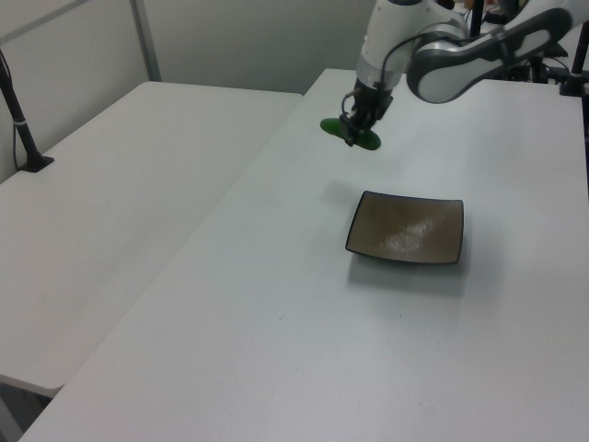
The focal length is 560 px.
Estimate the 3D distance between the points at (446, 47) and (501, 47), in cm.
8.6
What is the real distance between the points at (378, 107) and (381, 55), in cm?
12.7
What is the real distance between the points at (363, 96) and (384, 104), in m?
0.05
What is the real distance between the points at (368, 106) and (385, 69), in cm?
9.9
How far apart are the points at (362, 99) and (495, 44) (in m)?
0.29
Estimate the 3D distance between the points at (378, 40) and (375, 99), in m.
0.14
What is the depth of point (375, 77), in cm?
103.9
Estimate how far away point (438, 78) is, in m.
0.91
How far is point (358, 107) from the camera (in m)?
1.12
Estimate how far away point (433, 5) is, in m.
0.95
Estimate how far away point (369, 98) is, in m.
1.09
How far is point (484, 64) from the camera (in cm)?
89.4
